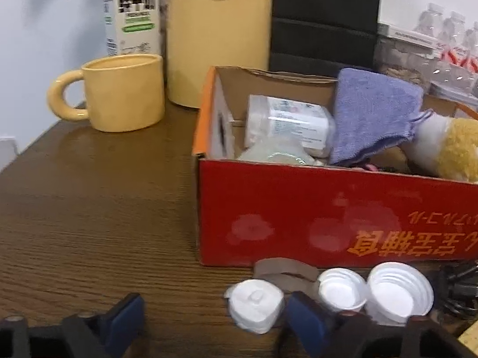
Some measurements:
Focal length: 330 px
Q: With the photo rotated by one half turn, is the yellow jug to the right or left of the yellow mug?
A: Left.
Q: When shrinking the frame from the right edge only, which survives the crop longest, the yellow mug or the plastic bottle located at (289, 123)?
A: The yellow mug.
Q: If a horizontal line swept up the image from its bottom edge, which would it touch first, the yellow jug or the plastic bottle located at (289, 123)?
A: The plastic bottle.
